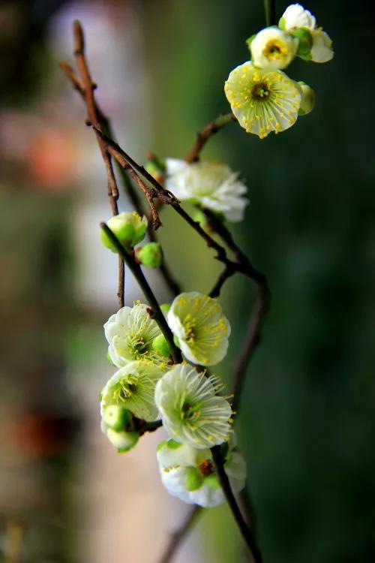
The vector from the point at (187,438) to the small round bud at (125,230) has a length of 3 inches.
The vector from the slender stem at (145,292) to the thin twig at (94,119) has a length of 4 inches.
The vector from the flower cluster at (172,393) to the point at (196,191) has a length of 4 inches.
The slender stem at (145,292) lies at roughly 10 inches from the camera.
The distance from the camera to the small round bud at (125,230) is 11 inches.
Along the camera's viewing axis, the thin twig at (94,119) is 13 inches out.
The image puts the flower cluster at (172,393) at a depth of 10 inches.
